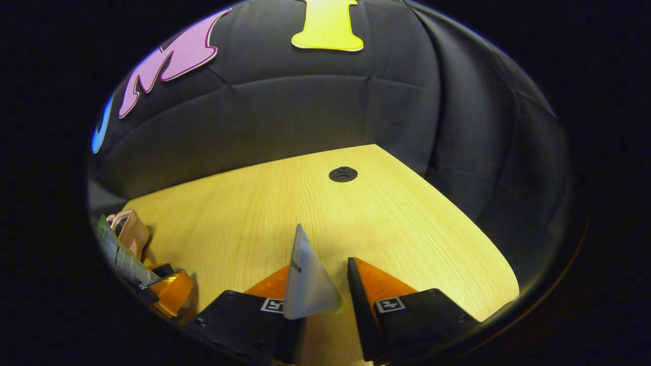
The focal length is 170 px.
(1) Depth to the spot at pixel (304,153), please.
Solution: 0.414 m.
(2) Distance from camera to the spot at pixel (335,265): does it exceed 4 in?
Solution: Yes.
